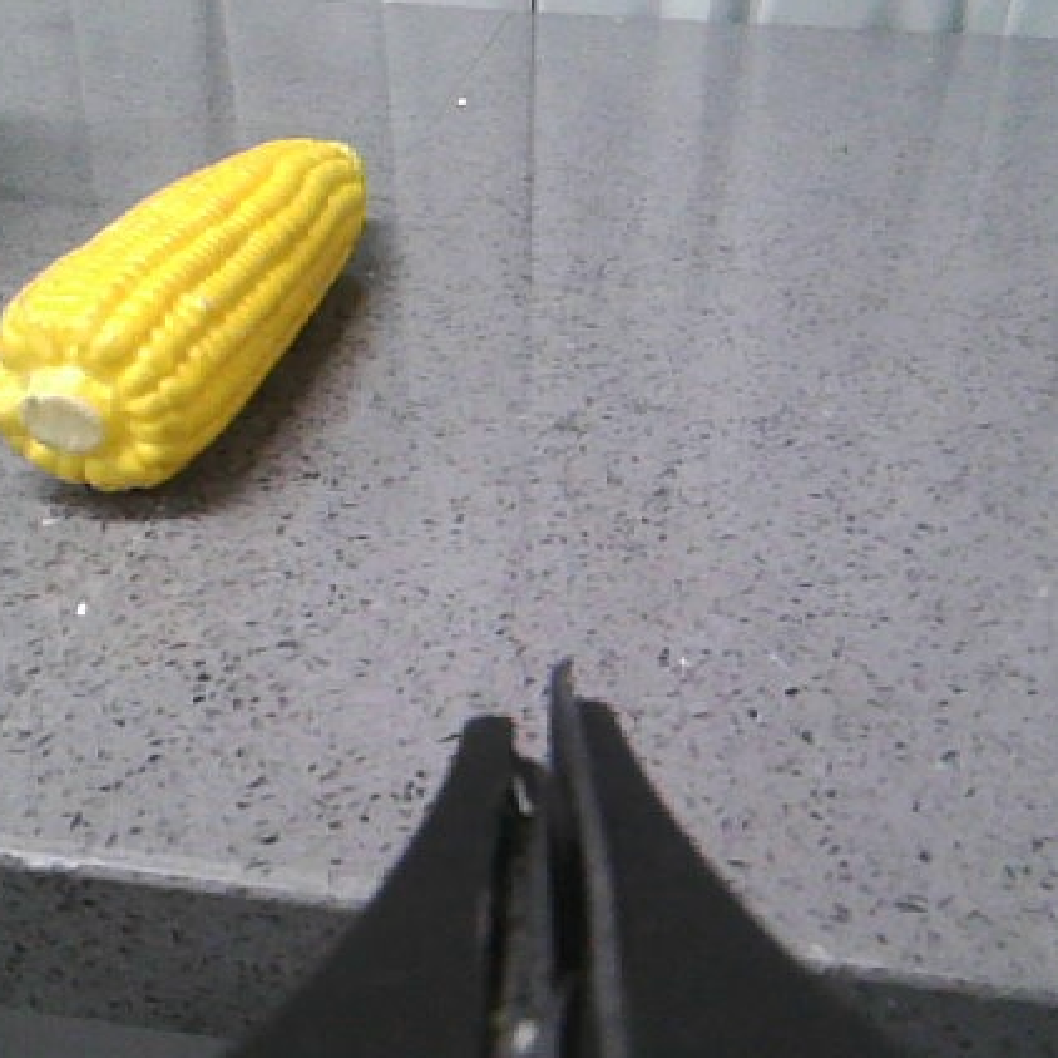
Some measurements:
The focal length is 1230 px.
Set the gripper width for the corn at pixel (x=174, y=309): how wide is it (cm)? 4.8
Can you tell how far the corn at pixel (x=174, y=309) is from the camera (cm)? 26.1
